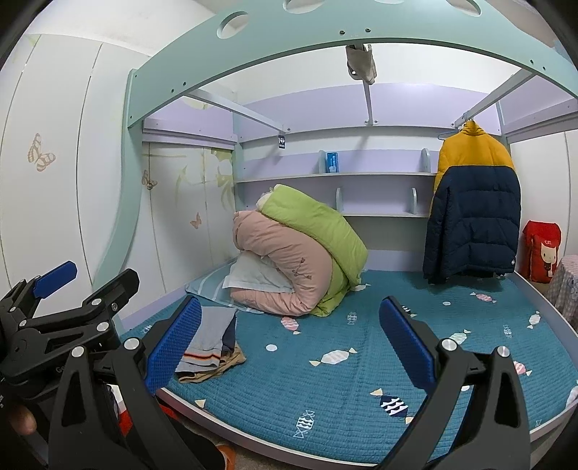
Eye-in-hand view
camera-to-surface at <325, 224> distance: 1.080 m
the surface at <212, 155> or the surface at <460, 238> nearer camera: the surface at <460, 238>
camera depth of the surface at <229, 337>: 0.672 m
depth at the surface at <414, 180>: 1.152 m
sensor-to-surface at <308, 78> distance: 1.250 m
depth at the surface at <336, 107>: 1.238 m
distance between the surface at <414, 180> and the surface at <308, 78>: 0.968 m
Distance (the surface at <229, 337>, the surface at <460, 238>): 1.100 m
